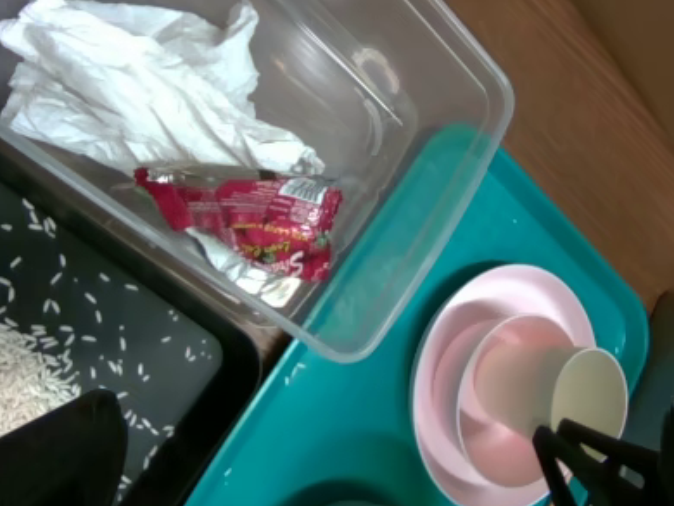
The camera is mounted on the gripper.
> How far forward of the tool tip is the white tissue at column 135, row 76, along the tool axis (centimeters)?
20.5 cm
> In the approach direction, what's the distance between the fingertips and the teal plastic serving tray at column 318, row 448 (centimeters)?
19.0 cm
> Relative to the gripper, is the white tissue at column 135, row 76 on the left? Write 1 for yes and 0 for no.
1
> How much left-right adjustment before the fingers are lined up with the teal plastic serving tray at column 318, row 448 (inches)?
1.9 in to the left
